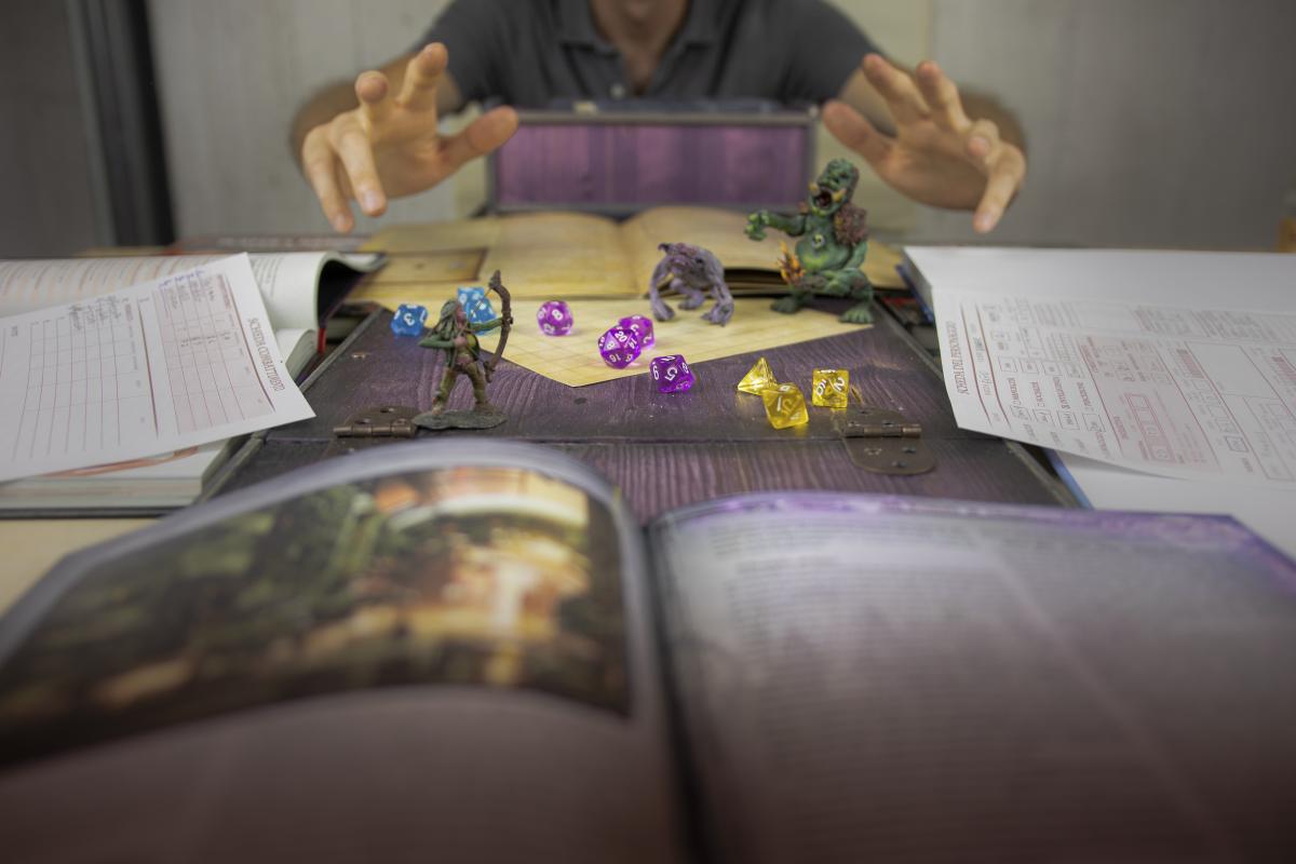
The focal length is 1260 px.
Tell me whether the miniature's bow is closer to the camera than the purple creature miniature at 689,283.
Yep.

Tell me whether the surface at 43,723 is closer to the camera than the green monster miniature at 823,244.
Yep.

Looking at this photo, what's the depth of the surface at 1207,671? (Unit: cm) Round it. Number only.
37

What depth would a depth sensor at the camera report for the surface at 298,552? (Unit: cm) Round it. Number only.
38

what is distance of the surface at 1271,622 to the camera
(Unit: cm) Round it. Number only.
38

